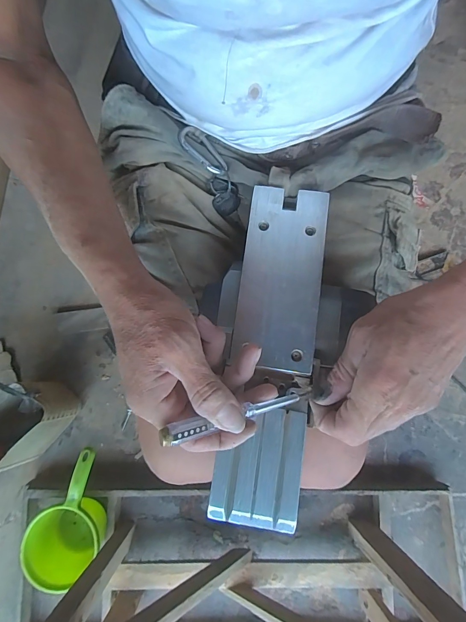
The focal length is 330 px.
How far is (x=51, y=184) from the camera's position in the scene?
0.278 metres

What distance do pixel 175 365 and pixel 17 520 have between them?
0.819 m

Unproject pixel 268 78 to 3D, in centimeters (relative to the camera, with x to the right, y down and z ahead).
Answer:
(3.0, -19.8, 28.3)

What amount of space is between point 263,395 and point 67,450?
2.327 ft

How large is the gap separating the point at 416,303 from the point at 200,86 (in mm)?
259

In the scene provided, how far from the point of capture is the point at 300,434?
28.9 centimetres

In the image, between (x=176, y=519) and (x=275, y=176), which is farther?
(x=176, y=519)

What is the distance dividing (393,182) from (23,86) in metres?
0.379

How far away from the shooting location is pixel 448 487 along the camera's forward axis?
760mm

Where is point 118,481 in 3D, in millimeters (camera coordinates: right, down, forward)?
(-256, 381, 745)

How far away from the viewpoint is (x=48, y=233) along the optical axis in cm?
89.5

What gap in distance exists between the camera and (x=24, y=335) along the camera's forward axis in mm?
833

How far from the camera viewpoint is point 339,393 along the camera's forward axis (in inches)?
10.85

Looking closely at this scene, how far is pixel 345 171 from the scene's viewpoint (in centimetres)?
34.3

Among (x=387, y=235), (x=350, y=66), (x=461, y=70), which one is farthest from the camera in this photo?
(x=461, y=70)

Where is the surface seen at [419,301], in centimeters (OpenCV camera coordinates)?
(14.4, -0.7, 25.7)

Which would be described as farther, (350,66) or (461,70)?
(461,70)

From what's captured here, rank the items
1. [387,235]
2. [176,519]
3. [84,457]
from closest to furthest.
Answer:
1. [387,235]
2. [84,457]
3. [176,519]

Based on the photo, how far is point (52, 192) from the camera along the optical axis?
0.275m

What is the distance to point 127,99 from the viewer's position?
0.337 meters

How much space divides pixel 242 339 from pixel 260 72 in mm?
229

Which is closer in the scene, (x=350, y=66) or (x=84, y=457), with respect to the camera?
(x=350, y=66)

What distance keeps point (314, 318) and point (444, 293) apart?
0.103m
